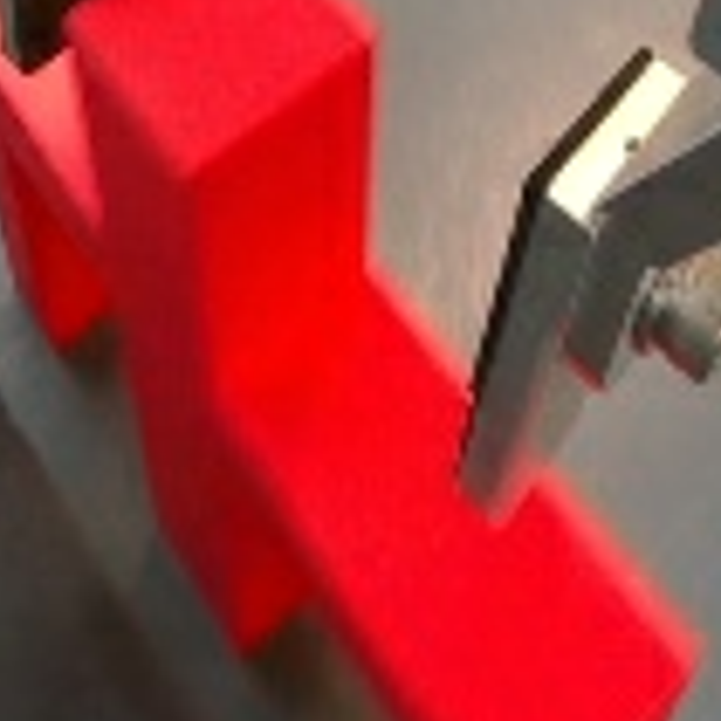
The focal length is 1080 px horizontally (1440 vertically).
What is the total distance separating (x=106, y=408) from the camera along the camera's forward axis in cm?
23.5

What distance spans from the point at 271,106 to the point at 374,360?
0.127ft

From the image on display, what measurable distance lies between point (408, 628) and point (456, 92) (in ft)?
0.537

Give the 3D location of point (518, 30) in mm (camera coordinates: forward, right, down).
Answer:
(295, 40, -65)

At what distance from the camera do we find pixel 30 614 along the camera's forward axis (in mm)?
179

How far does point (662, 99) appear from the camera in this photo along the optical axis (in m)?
0.110

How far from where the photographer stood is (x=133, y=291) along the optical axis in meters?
0.166

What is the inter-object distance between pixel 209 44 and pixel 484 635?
0.221 ft

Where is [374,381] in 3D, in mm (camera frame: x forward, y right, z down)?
(161, 2, 2)

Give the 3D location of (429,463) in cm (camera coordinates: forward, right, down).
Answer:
(15.3, 0.9, 1.1)

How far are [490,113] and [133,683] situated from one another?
0.486 ft

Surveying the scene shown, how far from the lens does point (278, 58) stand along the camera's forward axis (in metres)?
0.139

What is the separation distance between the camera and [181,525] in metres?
0.205

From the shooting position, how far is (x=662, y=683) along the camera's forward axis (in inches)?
5.44

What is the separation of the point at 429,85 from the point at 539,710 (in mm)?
172

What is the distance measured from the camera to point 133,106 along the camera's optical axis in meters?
0.136

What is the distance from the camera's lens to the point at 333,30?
0.465 feet
